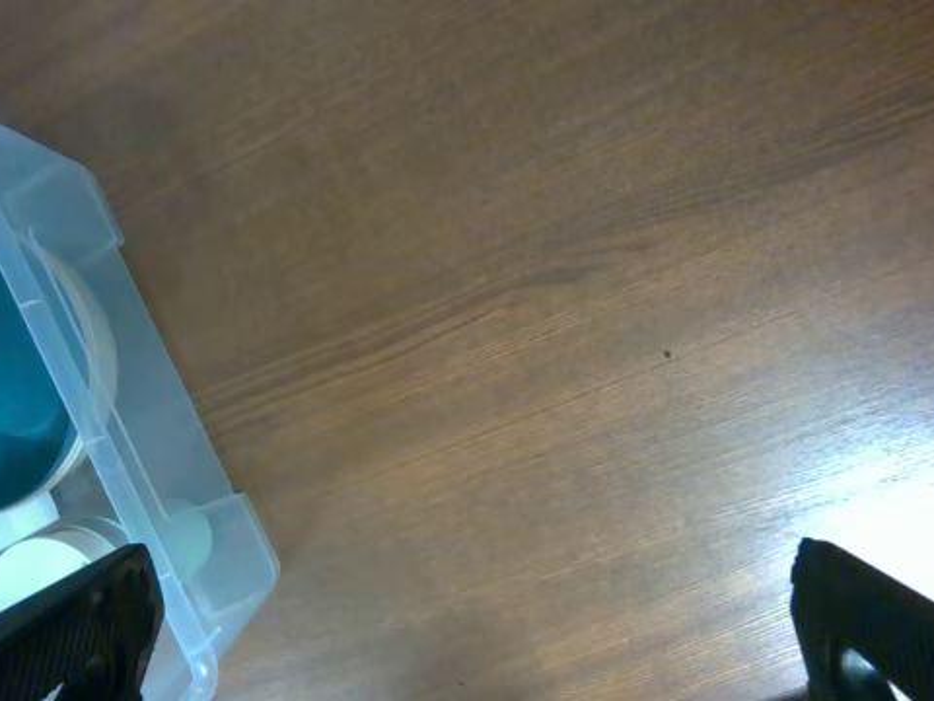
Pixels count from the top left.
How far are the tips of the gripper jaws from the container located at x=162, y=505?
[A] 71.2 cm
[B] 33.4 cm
B
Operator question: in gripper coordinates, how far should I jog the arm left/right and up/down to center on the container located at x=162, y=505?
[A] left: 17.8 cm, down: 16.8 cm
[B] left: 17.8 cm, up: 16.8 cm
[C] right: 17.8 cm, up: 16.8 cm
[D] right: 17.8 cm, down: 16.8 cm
A
